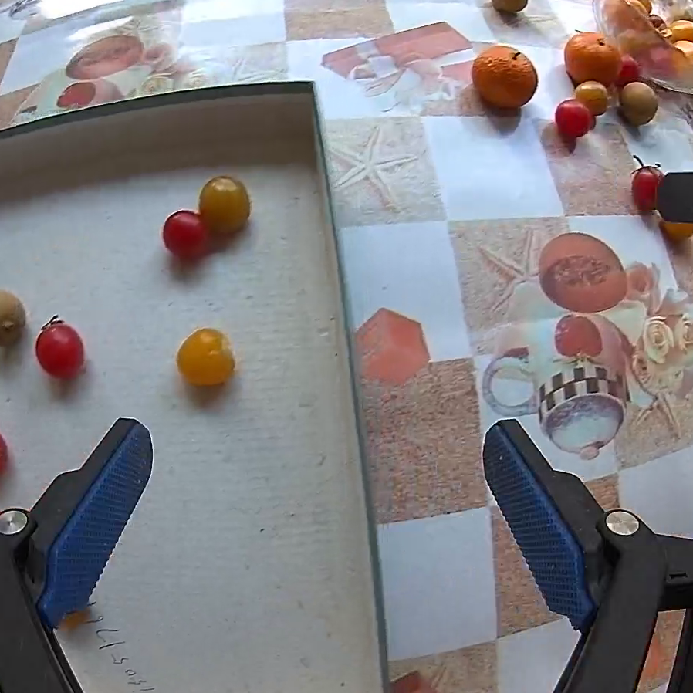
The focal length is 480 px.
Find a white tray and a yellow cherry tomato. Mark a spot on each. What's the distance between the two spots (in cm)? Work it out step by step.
White tray: pixel (237, 590), depth ≈ 15.6 cm
Yellow cherry tomato: pixel (203, 360), depth ≈ 17.0 cm
Offset across the image ≈ 9.0 cm
Depth offset = 17.0 − 15.6 = 1.4 cm
Straight-line distance = √(offset across the image² + depth offset²) = √(9.0² + 1.4²) = 9.1 cm
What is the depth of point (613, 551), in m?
0.061
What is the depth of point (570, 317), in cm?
19.8
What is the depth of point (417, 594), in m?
0.160
